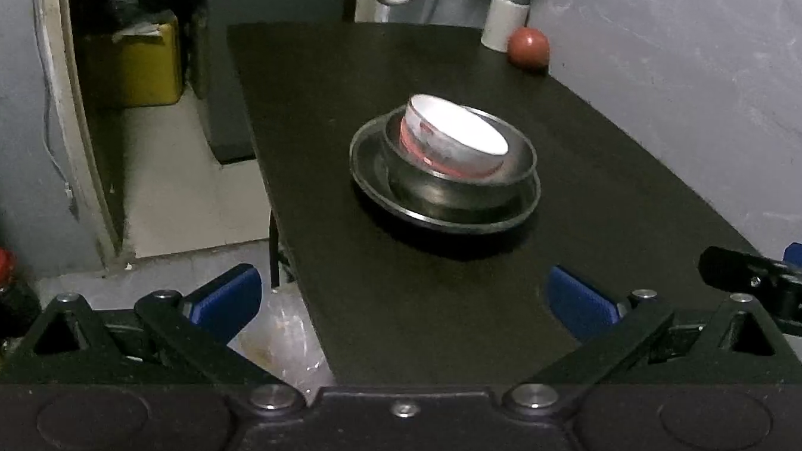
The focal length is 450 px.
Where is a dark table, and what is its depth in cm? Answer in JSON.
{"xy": [460, 316], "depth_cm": 29.4}
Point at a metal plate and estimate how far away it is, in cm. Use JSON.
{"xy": [368, 168], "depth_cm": 36.6}
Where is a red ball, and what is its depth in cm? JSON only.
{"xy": [528, 47], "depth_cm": 67.7}
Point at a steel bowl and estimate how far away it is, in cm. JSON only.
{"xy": [460, 187], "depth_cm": 32.9}
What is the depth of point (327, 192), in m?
0.38
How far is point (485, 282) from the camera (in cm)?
32.3
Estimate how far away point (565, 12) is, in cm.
66.7
